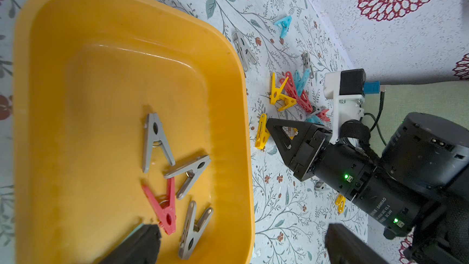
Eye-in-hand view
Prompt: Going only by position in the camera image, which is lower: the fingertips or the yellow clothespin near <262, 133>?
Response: The fingertips are lower in the camera image.

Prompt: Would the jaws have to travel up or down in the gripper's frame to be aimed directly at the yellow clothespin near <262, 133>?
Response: In the gripper's own frame, pointing straight at the yellow clothespin near <262, 133> requires the gripper to move down.

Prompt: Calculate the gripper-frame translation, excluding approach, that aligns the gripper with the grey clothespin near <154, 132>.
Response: 9.5 centimeters left and 0.2 centimeters up, roughly.

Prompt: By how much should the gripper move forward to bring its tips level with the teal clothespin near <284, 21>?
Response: It's 36.8 centimeters.

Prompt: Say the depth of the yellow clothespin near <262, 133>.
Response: I'd estimate 29.5 centimeters.

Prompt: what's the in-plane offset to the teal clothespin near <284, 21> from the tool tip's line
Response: Needs 7.9 centimeters right and 10.7 centimeters up to point at the teal clothespin near <284, 21>.

